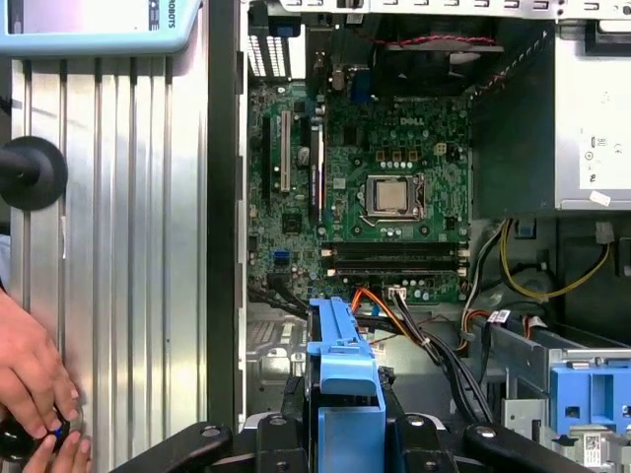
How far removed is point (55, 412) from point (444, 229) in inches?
18.19

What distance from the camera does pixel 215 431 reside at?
0.355ft

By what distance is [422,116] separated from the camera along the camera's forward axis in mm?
432

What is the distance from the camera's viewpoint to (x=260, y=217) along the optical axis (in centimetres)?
42.6

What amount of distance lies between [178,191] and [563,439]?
42.4 centimetres

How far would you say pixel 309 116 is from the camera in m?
0.427

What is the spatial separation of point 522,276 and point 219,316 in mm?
348

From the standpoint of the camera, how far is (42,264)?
440 millimetres

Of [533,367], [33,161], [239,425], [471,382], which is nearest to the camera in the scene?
[239,425]

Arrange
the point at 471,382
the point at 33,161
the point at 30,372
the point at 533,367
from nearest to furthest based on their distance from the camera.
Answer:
the point at 533,367 < the point at 471,382 < the point at 30,372 < the point at 33,161

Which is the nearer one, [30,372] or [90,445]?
[30,372]

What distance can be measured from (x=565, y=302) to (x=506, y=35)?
0.942 feet

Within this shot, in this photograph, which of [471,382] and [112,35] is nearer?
[471,382]

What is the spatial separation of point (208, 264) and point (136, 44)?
0.280m

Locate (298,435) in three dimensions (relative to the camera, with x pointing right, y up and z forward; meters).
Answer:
(-0.004, -0.053, 0.107)

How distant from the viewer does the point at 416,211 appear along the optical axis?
1.412ft

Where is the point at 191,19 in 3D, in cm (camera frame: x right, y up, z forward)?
(-12.8, 23.3, 40.5)

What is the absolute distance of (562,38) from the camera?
29.2 centimetres

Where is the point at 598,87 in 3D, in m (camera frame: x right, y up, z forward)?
(0.216, 0.117, 0.293)

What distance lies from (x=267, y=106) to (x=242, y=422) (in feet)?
1.034

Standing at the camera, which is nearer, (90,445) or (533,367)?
(533,367)

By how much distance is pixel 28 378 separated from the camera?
38.7 cm

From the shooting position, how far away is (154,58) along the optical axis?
0.441 m
